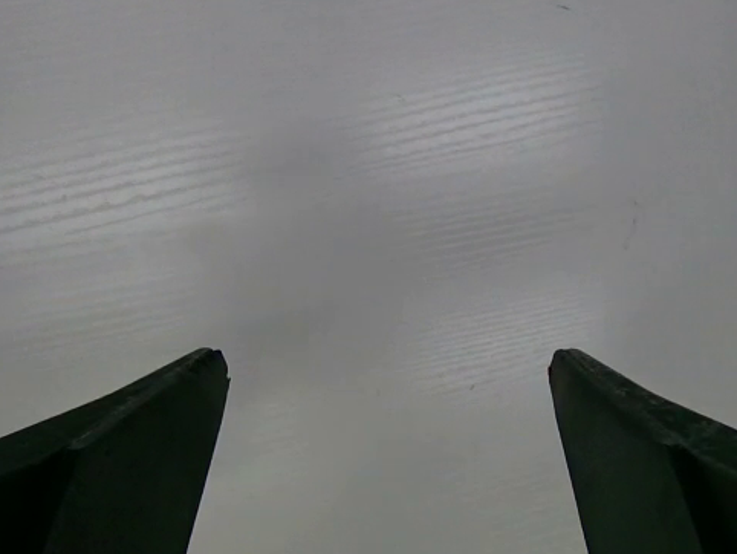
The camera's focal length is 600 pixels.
depth reading for the surface at <531, 389>: 31.6 centimetres.
the surface at <181, 166> distance to camera: 27.3 centimetres.
the surface at <629, 490> range from camera: 9.6 centimetres.
lens-to-surface at <327, 469> distance: 30.5 centimetres.
depth order the surface at <51, 314> vs the surface at <399, 536> - farther: The surface at <399, 536>.
the surface at <535, 305> depth: 30.9 centimetres.
distance the surface at <181, 166> to the surface at <51, 314>: 8.8 centimetres.
